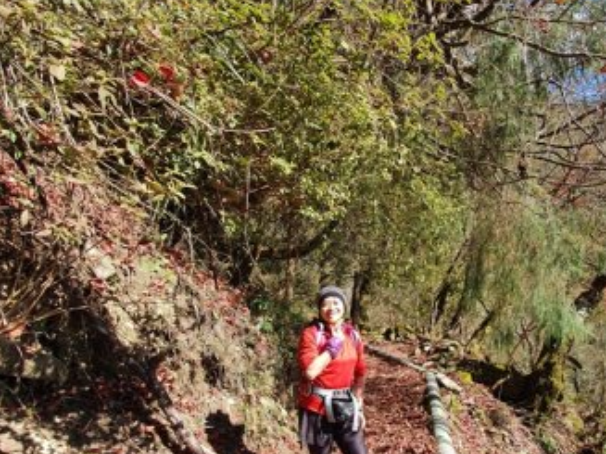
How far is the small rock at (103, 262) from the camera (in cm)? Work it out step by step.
Edges: (90, 248), (110, 279)
Real size ≈ 29.6 cm
Size in the image = √((110 − 90)² + (279 − 248)²) = 37 px
Focal length ≈ 490 px
Depth = focal length × real size ÷ size in the image = 490 × 29.6 ÷ 37 = 392.0 cm
